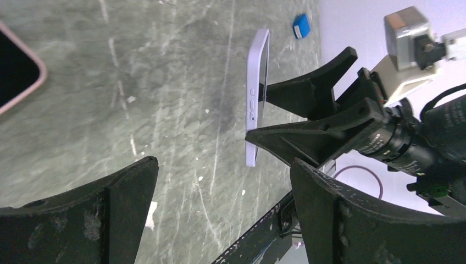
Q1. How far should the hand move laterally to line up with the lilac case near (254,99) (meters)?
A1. Right 0.026m.

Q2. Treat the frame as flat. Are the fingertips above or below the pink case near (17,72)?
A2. Below.

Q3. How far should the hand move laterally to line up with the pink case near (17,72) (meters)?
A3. Left 0.153m.

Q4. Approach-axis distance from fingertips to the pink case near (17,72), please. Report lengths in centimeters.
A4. 6.2cm.

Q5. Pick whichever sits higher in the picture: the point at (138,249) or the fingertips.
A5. The fingertips.

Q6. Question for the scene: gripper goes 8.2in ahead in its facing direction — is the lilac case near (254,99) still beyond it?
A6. No.

